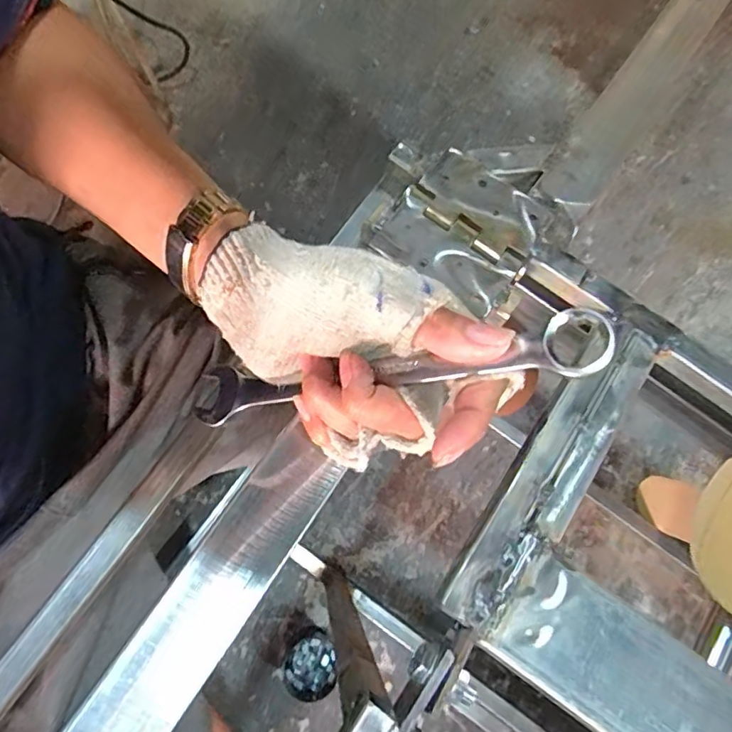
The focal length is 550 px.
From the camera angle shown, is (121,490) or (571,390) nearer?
(571,390)

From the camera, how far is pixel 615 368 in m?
0.33

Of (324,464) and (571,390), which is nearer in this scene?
(324,464)

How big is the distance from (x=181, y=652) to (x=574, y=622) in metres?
0.19

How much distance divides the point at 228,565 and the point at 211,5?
2.838ft

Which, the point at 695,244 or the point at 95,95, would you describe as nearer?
the point at 95,95

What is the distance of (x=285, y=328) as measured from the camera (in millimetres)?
237

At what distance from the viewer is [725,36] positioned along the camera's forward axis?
2.747 ft

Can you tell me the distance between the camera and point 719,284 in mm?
781

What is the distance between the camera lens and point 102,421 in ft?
1.35

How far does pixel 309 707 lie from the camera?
65.1 centimetres

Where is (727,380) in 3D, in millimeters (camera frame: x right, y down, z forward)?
(215, 9, 329)

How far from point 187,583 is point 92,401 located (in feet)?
0.67

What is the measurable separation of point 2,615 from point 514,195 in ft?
1.47

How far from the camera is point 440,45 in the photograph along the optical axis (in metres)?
0.86

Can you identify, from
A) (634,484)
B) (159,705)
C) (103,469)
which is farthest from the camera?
(634,484)

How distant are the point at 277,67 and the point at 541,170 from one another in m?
0.60

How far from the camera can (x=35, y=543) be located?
15.01 inches

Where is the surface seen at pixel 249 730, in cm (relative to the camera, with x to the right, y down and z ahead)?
(-13.4, 41.6, 63.3)

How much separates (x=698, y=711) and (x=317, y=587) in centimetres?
46.5

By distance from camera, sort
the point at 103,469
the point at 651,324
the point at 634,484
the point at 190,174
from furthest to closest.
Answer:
the point at 634,484 > the point at 103,469 > the point at 651,324 > the point at 190,174

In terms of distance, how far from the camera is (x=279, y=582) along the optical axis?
0.67m

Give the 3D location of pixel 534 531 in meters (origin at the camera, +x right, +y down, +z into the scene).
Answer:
(0.089, 0.087, 0.292)
